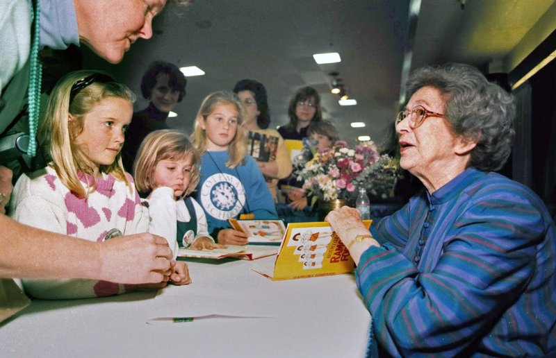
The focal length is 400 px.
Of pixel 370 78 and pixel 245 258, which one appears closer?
pixel 245 258

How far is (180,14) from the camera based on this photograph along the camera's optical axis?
7.50 ft

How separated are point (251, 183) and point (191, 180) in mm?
509

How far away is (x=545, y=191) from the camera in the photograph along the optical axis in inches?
145

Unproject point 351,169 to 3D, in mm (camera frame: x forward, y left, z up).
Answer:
(2312, -427, 55)

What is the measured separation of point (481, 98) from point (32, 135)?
3.82 feet

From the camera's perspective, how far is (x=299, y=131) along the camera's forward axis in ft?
9.48

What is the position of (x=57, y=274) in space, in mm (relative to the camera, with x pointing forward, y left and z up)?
(689, 382, -166)

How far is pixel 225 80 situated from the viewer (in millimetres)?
2535

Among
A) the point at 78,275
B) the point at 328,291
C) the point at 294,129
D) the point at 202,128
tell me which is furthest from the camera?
the point at 294,129

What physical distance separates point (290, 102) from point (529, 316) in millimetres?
2203

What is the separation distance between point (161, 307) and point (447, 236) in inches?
27.9

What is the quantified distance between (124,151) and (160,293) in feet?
2.47

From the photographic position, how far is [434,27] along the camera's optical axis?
3494 millimetres

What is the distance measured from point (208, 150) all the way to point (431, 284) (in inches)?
66.0

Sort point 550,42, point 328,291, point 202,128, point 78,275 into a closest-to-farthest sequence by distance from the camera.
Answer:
point 78,275
point 328,291
point 202,128
point 550,42

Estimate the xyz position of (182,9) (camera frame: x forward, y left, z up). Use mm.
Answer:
(2295, 552, 981)

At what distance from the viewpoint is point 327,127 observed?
295 centimetres

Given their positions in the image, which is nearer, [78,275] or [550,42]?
[78,275]

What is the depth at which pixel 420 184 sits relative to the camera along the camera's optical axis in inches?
124

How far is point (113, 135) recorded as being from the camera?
122 centimetres

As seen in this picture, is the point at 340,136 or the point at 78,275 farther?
the point at 340,136

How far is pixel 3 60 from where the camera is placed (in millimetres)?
694
